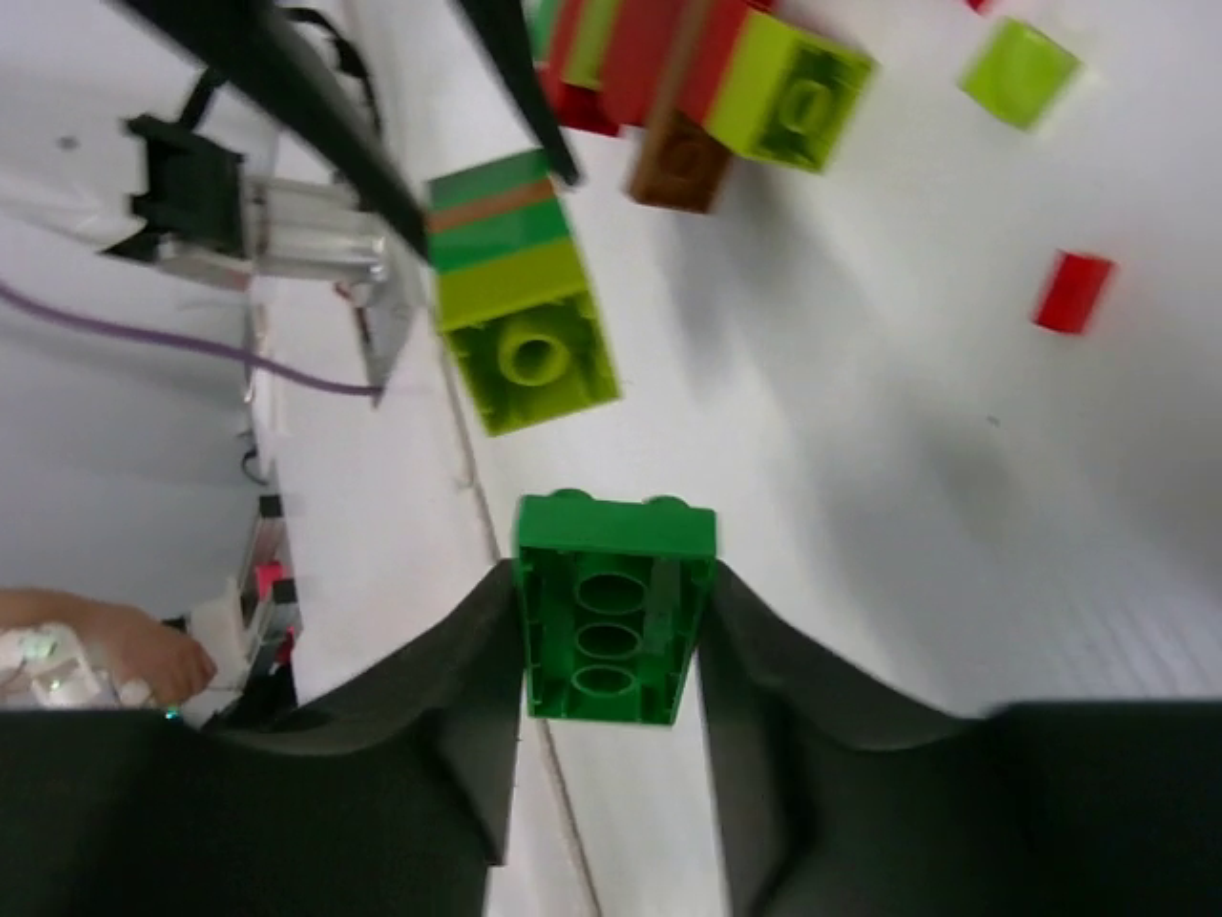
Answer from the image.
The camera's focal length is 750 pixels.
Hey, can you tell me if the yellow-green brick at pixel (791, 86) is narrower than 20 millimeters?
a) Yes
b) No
b)
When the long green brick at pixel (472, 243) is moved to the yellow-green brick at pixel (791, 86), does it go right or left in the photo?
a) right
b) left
a)
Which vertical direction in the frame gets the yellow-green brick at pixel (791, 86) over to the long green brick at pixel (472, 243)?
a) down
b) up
a)
